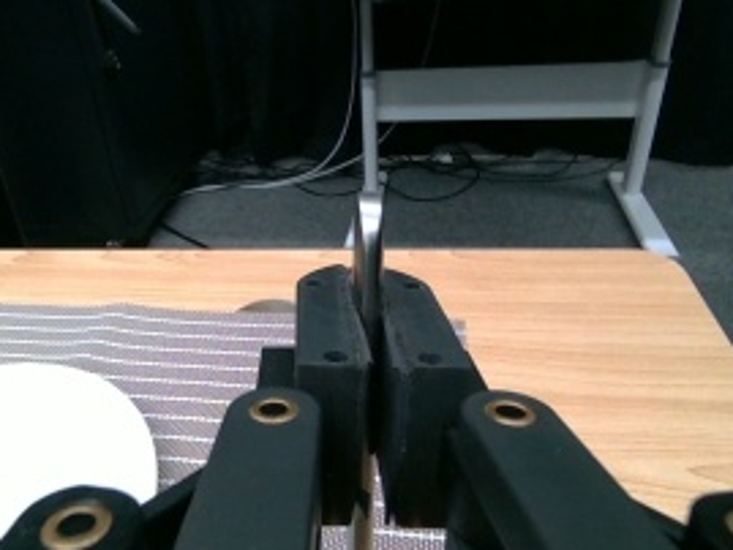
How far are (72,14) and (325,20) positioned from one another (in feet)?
2.581

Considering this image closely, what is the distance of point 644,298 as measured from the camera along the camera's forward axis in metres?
0.363

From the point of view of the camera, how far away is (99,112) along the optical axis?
137.6 cm

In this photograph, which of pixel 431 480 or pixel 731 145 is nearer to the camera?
pixel 431 480

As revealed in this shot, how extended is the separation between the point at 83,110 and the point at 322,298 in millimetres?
1489

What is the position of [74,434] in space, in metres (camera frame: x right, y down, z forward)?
(-0.144, 0.079, 0.277)

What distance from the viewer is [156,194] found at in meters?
1.714

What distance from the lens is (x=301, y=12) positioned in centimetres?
180.9

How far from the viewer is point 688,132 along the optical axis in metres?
1.846

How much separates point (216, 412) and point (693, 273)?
1.409 metres

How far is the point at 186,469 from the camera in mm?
267

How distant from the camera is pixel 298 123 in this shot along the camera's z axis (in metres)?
2.017

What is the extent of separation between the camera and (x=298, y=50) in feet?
6.156

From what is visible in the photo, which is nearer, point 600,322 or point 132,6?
point 600,322

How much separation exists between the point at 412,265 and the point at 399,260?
0.47 inches

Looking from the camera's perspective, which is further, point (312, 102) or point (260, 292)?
point (312, 102)

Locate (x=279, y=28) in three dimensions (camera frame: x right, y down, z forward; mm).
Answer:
(-277, -775, 1841)
